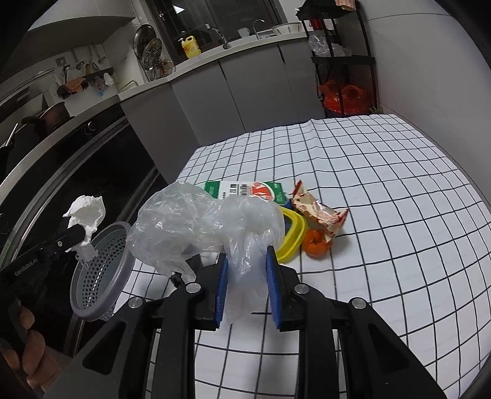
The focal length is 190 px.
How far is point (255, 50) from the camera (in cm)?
77.4
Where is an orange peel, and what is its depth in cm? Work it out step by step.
Location: (318, 245)
Endpoints: (312, 258), (322, 229)
Size in the image = √((322 − 312)² + (258 − 229)²) = 31 px
Physical size ≈ 3.5 cm
Depth = focal length × physical size / size in the image = 190 × 3.5 / 31 = 21.5 cm
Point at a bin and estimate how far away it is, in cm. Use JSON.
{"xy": [101, 276], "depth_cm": 41.0}
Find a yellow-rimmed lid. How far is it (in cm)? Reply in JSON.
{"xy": [291, 242], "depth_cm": 21.3}
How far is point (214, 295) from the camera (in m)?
0.075
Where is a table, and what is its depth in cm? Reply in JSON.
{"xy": [399, 215], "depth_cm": 20.3}
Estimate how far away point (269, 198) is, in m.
0.271
